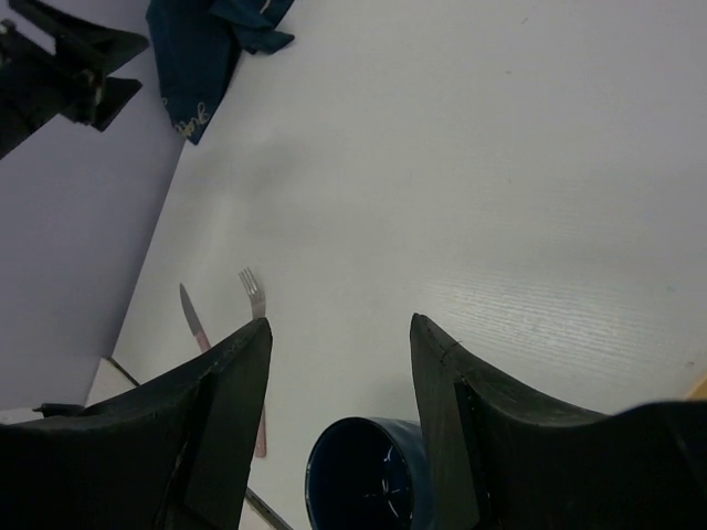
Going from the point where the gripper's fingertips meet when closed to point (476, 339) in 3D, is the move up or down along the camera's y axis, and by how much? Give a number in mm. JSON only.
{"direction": "down", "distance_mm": 35}

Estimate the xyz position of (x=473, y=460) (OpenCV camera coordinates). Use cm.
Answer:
(1.9, 3.1, 7.0)

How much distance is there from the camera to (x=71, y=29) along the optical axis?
0.413 m

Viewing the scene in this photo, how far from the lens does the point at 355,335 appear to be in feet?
1.353

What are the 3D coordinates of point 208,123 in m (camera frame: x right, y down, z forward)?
(-0.263, -0.259, 0.775)

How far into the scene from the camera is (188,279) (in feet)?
2.191

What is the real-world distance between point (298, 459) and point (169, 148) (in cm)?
65.0

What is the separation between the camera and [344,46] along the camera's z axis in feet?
1.818

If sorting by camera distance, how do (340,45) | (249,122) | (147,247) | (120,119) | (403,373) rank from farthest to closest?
(147,247), (120,119), (249,122), (340,45), (403,373)

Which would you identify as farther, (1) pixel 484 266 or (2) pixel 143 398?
(1) pixel 484 266

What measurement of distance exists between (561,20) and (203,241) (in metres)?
0.535

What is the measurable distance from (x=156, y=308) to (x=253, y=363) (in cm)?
67.3

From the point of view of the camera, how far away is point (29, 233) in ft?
2.295

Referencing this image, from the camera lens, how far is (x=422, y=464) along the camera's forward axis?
0.836ft

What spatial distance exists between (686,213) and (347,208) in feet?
0.965

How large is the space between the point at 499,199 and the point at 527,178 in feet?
0.084

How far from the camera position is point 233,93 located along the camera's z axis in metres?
0.743

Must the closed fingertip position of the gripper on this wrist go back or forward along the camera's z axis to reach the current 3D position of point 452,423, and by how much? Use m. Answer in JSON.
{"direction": "back", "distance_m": 0.064}

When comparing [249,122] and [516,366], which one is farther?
[249,122]

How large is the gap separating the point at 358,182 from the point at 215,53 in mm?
432

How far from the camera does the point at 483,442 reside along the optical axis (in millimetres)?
65

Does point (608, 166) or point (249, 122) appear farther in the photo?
point (249, 122)

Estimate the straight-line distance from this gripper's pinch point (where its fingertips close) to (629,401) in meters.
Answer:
0.205

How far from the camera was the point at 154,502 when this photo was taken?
0.065 metres

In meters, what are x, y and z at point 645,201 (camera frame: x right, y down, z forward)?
(0.185, -0.043, 0.276)

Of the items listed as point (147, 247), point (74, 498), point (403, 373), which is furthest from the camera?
point (147, 247)

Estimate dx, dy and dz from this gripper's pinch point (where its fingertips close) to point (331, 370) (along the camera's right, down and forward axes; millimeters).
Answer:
(-18, 79, 271)
